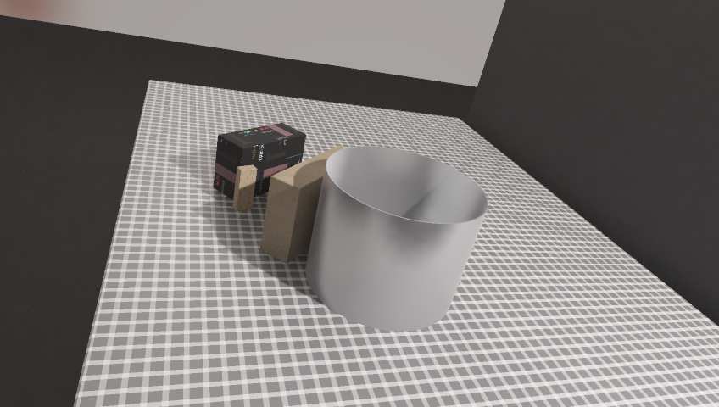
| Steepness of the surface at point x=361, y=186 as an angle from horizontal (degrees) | 90 degrees |
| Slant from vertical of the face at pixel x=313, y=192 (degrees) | 0 degrees |
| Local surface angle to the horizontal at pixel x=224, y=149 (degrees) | 90 degrees |
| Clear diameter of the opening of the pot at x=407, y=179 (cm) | 16.1 centimetres |
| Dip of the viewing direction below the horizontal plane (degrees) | 27 degrees |
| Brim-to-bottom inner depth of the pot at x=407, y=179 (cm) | 11.9 centimetres |
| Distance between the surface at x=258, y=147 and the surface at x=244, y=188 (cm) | 5.5 centimetres |
